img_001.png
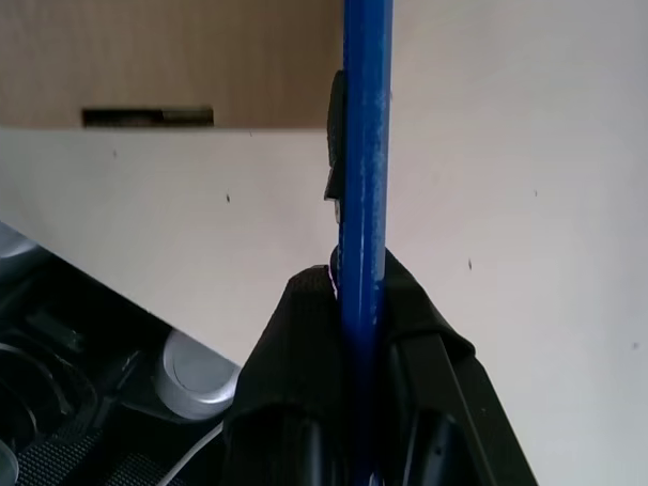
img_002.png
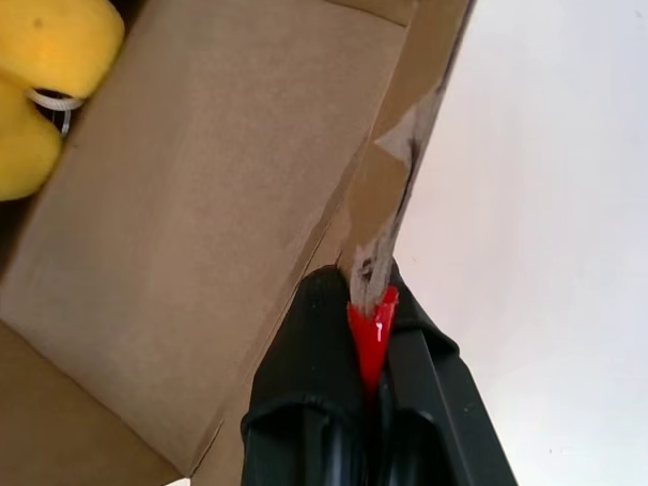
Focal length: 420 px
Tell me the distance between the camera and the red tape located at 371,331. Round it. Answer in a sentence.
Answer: Seen from the camera, the red tape located at 371,331 lies at a depth of 6 centimetres.
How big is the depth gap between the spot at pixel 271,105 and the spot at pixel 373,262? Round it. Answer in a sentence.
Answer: The camera's distance to the spot at pixel 271,105 is greater than its distance to the spot at pixel 373,262 by 9 centimetres.
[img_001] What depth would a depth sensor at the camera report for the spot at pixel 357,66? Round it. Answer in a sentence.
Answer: Measured from the camera, the spot at pixel 357,66 is 6 centimetres away.
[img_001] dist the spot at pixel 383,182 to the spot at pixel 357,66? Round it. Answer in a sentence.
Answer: Going straight from the spot at pixel 383,182 to the spot at pixel 357,66 covers 2 centimetres.
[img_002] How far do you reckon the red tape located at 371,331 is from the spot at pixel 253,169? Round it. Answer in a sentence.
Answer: In the real scene, the red tape located at 371,331 and the spot at pixel 253,169 are separated by 11 centimetres, point to point.
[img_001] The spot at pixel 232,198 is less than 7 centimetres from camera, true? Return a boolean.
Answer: false
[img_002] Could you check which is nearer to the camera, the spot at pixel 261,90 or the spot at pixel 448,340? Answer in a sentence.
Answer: Of the spot at pixel 261,90 and the spot at pixel 448,340, the lower depth value goes to the spot at pixel 448,340.
